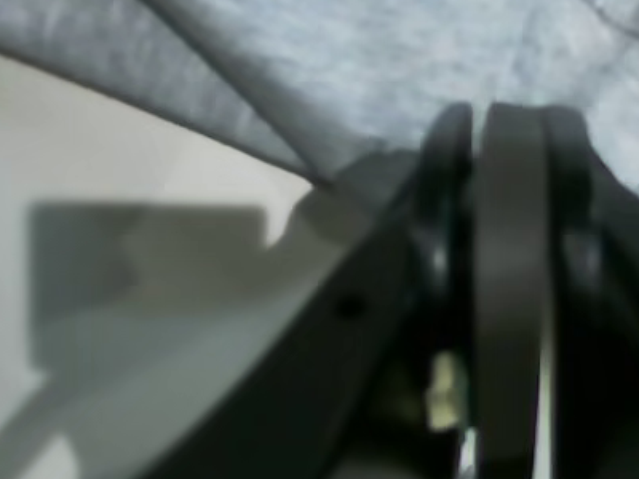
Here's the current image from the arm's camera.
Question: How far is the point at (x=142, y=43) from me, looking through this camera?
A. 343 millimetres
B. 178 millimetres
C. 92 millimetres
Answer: B

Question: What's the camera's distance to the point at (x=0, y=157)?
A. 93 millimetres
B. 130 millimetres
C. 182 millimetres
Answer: C

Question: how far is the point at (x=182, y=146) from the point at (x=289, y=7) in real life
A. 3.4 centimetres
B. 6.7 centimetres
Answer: A

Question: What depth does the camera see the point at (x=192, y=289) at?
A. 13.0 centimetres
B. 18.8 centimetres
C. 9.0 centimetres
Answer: B

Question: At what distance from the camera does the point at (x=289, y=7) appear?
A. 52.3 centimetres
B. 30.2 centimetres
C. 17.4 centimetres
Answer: C

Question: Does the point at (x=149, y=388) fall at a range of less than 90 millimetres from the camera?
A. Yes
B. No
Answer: B

